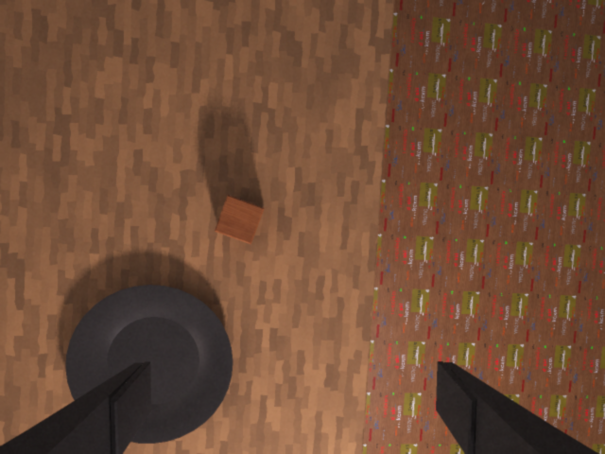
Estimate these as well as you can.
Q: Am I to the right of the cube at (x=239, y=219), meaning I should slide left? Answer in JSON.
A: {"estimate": true}
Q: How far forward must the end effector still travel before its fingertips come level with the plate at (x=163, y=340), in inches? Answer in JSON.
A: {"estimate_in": 12.0}
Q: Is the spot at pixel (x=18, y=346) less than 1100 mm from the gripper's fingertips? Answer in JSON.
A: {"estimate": true}
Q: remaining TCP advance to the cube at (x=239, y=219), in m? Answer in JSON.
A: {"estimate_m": 0.278}
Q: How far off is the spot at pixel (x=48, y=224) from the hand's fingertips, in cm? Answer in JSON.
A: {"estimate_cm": 40.4}
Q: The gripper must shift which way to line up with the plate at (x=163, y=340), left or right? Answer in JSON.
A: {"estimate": "left"}
